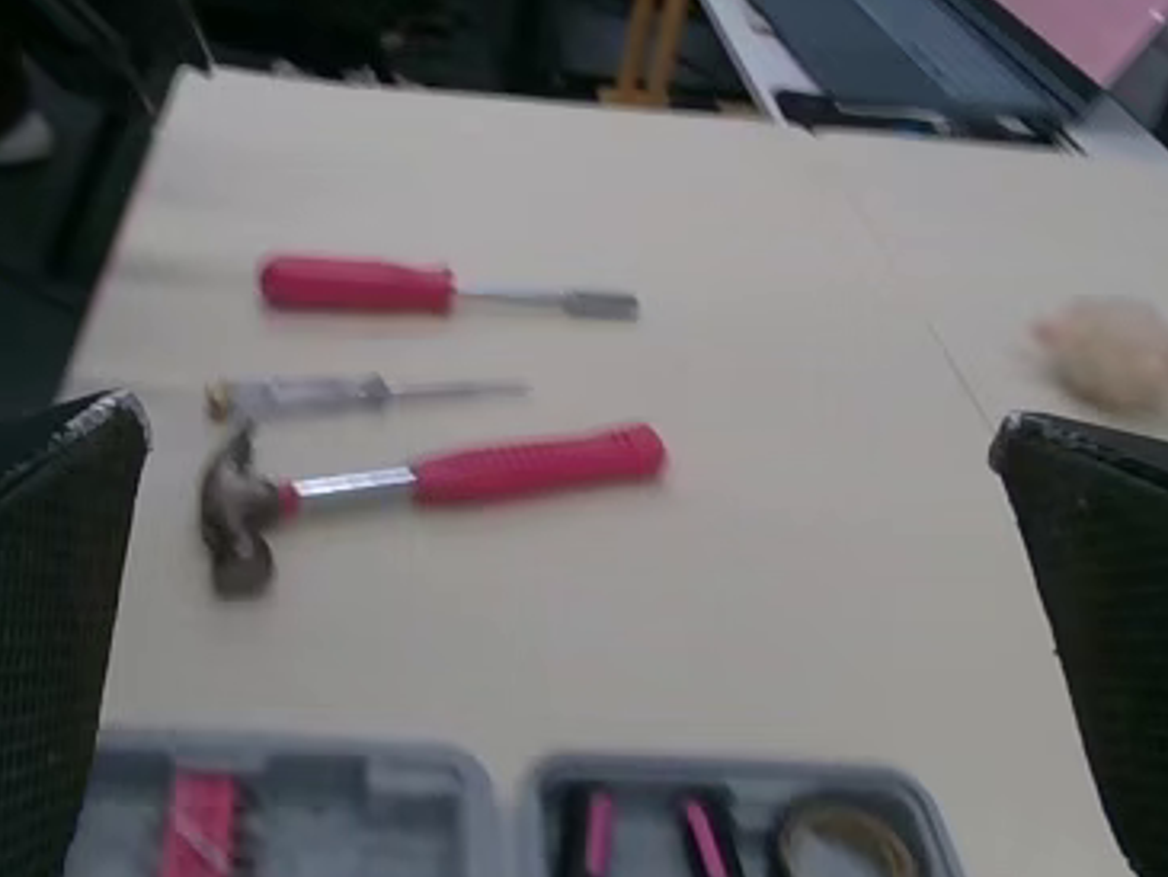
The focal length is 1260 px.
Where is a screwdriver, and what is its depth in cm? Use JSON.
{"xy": [337, 283], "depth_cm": 56.7}
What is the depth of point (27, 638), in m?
0.08
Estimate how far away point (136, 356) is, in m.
0.53
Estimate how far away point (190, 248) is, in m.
0.60
